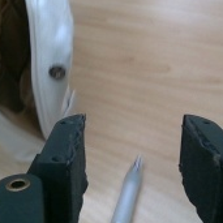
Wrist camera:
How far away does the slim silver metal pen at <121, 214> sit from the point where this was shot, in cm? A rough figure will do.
about 18 centimeters
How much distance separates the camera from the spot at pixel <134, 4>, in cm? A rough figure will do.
about 38 centimeters
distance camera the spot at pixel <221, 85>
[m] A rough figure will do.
about 0.25 meters
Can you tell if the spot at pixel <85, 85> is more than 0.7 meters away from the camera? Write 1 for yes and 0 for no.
0
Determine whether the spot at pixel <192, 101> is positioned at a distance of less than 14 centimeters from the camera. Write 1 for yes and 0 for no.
0
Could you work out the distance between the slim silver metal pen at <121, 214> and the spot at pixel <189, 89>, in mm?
about 132 millimeters
